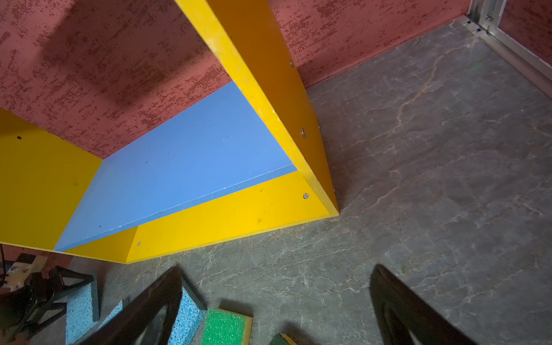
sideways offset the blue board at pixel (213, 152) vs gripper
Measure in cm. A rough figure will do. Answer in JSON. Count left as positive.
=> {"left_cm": 7}
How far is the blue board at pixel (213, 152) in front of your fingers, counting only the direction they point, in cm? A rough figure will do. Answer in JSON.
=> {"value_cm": 17}
